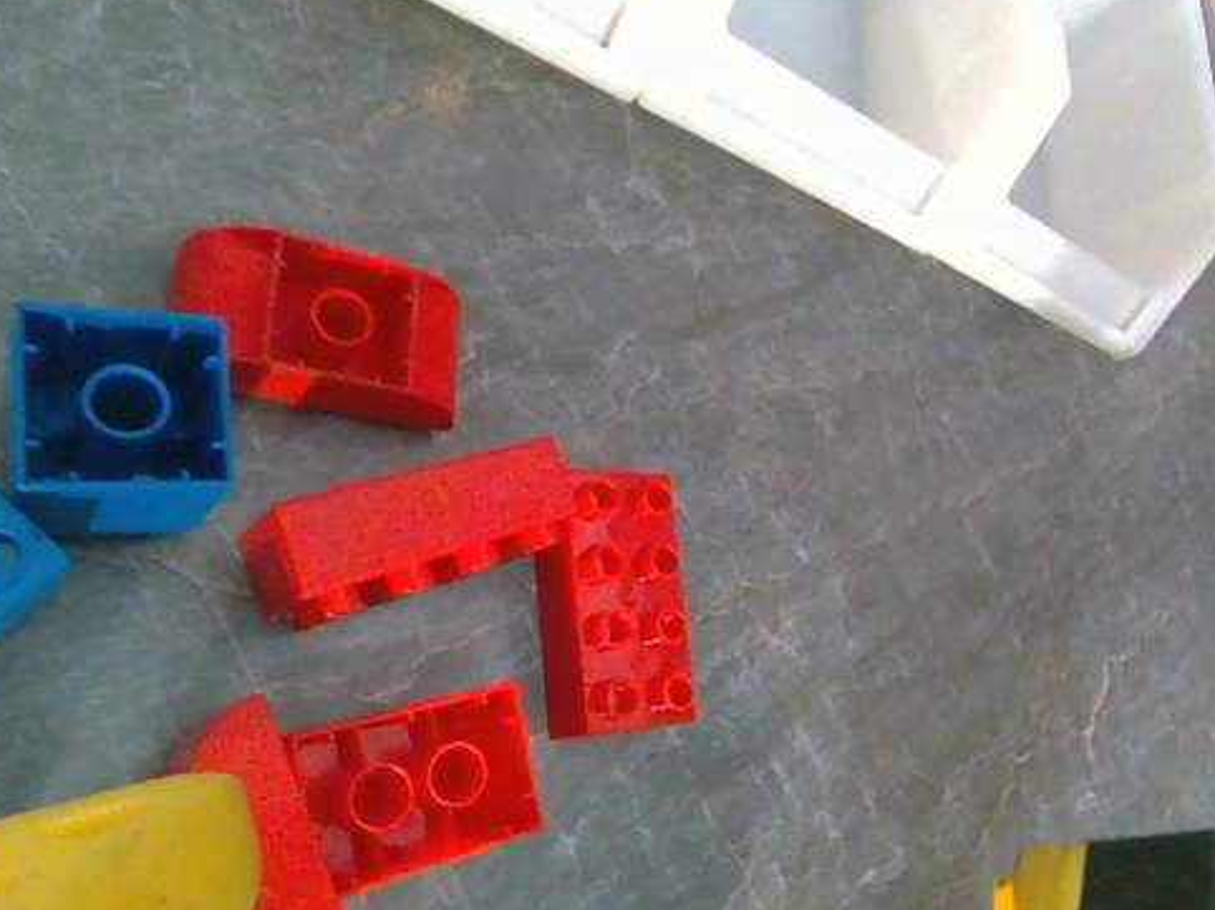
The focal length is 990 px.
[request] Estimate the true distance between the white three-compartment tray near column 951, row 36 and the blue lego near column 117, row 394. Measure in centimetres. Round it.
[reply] Somewhere around 29 centimetres.
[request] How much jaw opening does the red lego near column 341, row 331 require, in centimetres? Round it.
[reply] About 4 centimetres.
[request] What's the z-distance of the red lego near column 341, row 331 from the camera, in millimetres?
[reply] Its depth is about 218 millimetres.
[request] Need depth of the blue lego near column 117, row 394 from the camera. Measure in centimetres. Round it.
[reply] Maybe 17 centimetres.
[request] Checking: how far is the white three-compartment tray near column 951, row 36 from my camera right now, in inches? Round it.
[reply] The depth is 14 inches.
